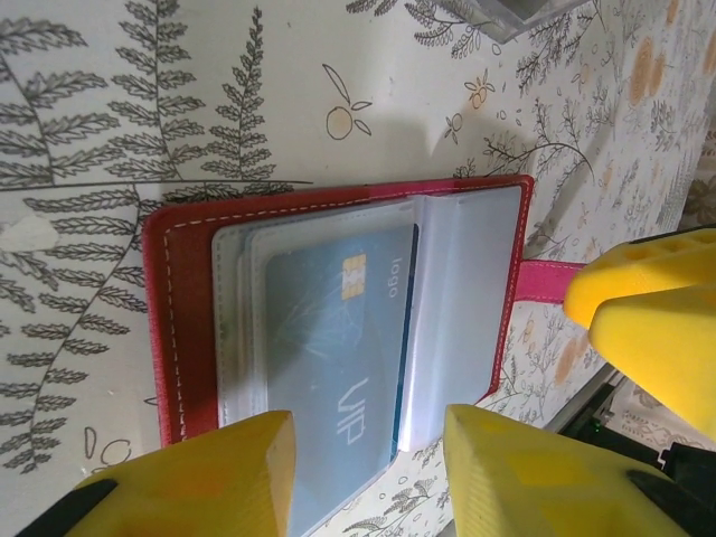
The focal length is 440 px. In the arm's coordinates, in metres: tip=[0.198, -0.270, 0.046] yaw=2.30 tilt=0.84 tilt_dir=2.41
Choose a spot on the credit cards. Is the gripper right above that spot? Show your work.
Credit cards: at (336, 336)
Going straight down, the gripper lands at: (304, 387)
Error right in the image ≈ 0.011 m
Error up in the image ≈ 0.010 m
Image right, in the arm's axes = (cos(yaw), sin(yaw)) = (cos(2.30), sin(2.30)) = (-0.666, 0.746)
Image up, in the arm's axes = (-sin(yaw), cos(yaw)) = (-0.746, -0.666)
Move = error right · image right + error up · image up = 0.011 · (-0.666, 0.746) + 0.010 · (-0.746, -0.666) = (-0.015, 0.002) m
Target = tip + move = (0.198, -0.270) + (-0.015, 0.002) = (0.183, -0.268) m
Distance to move = √((-0.015)² + 0.002²) = 0.015 m
Lined up (within 0.02 m)? 0.015 < 0.02, so yes
